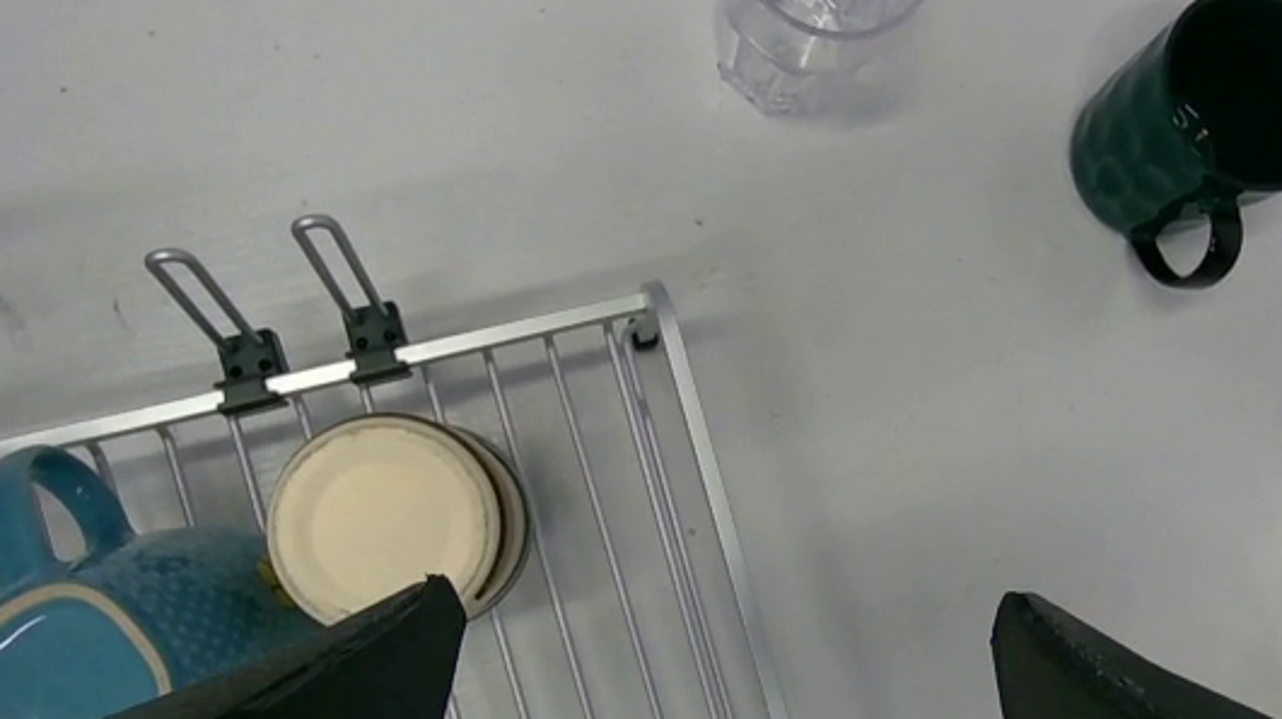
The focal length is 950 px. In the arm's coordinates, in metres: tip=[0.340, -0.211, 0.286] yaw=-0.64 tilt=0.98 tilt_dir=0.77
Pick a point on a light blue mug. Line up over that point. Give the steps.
Light blue mug: pixel (124, 623)
Where the gripper would land: (609, 586)
Gap right in the picture ≈ -0.134 m
Gap up in the picture ≈ -0.010 m
Picture right, in the arm's axes = (cos(yaw), sin(yaw)) = (cos(-0.64), sin(-0.64)) = (0.802, -0.597)
Picture up, in the arm's axes = (-sin(yaw), cos(yaw)) = (0.597, 0.802)
Move = gap right · picture right + gap up · picture up = -0.134 · (0.802, -0.597) + (-0.010) · (0.597, 0.802) = (-0.113, 0.072) m
New position = tip + move = (0.340, -0.211) + (-0.113, 0.072) = (0.227, -0.139) m
Distance to move = √((-0.113)² + 0.072²) = 0.134 m
Lined up before moving (within 0.02 m)? 0.134 ≥ 0.02, so no
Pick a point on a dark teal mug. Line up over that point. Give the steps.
Dark teal mug: pixel (1225, 114)
Where the gripper would land: (609, 586)
Gap right in the picture ≈ 0.283 m
Gap up in the picture ≈ 0.228 m
Picture right, in the arm's axes = (cos(yaw), sin(yaw)) = (cos(-0.64), sin(-0.64)) = (0.802, -0.597)
Picture up, in the arm's axes = (-sin(yaw), cos(yaw)) = (0.597, 0.802)
Move = gap right · picture right + gap up · picture up = 0.283 · (0.802, -0.597) + 0.228 · (0.597, 0.802) = (0.363, 0.014) m
New position = tip + move = (0.340, -0.211) + (0.363, 0.014) = (0.703, -0.197) m
Distance to move = √(0.363² + 0.014²) = 0.363 m
Lined up before moving (within 0.02 m)? 0.363 ≥ 0.02, so no
